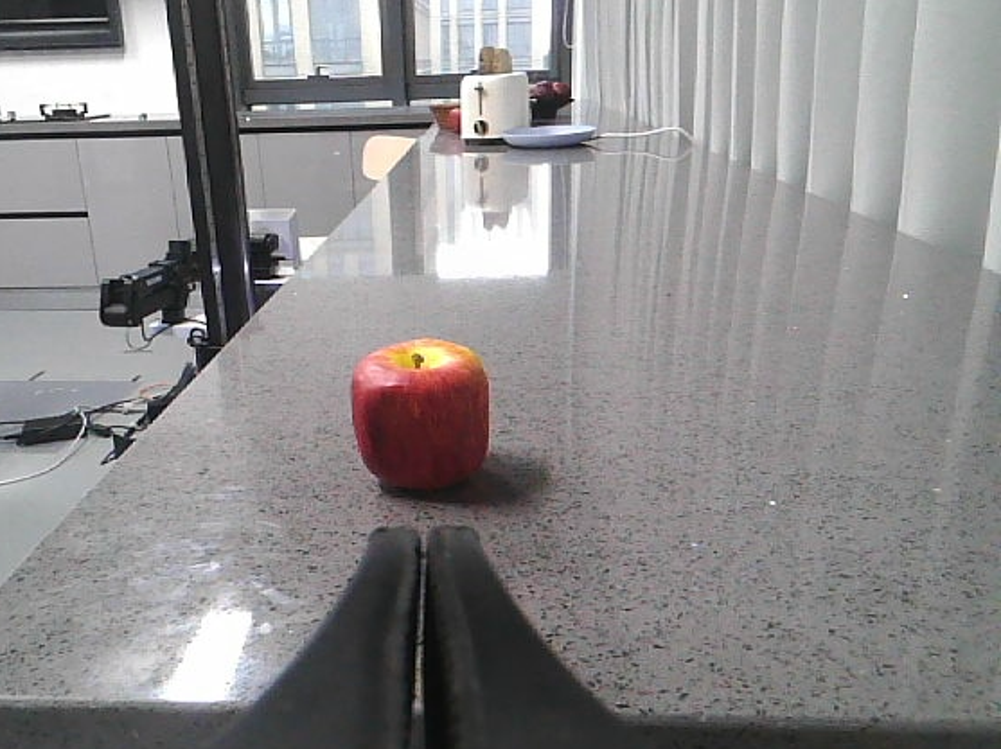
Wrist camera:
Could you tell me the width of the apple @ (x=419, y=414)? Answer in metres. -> Probably around 0.065 m.
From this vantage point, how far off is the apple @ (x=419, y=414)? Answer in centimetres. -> Looks like 40.6 cm.
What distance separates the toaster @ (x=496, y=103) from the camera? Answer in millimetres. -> Close to 2165 mm.
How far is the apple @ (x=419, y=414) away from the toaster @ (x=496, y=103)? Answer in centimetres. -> The distance is about 188.9 cm.
